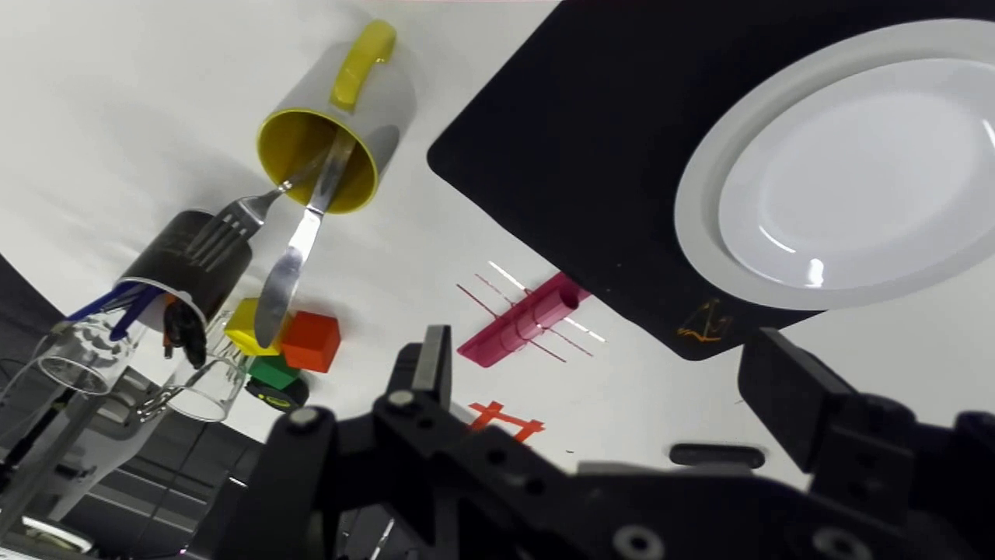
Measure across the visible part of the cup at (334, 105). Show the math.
True size ≈ 7.4 cm
Endpoints: (296, 85), (399, 139)
Size in the image = √((399 − 296)² + (139 − 85)²) = 116 px
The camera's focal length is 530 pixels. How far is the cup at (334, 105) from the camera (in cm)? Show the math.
Distance from the camera = focal length × true size / size in the image = 530 × 7.4 / 116 = 33.8 cm
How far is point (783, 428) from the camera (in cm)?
13.8
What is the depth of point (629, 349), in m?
0.590
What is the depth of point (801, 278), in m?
0.442
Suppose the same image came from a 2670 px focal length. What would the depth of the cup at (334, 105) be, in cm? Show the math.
Distance from the camera = focal length × true size / size in the image = 2670 × 7.4 / 116 = 170.3 cm
